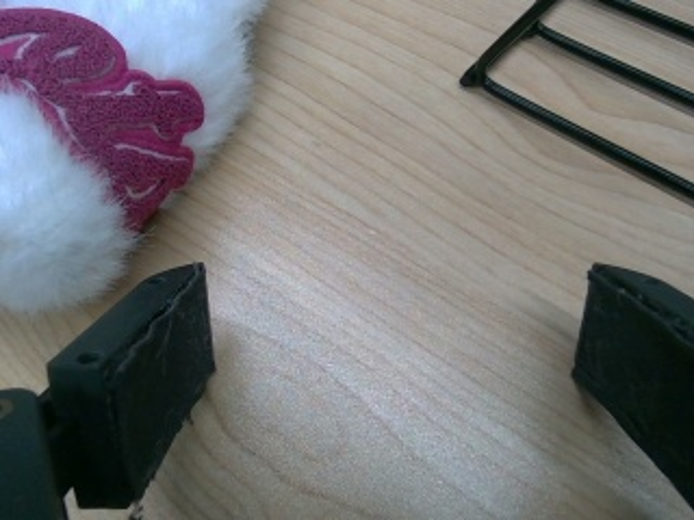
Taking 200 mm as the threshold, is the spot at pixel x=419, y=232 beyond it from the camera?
No
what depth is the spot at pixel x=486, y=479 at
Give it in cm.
Roughly 9.0 cm from the viewpoint.
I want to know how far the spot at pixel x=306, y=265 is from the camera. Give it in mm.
Roughly 114 mm.
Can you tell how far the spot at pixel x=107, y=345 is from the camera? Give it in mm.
About 62 mm from the camera.
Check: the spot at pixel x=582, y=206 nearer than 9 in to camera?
Yes
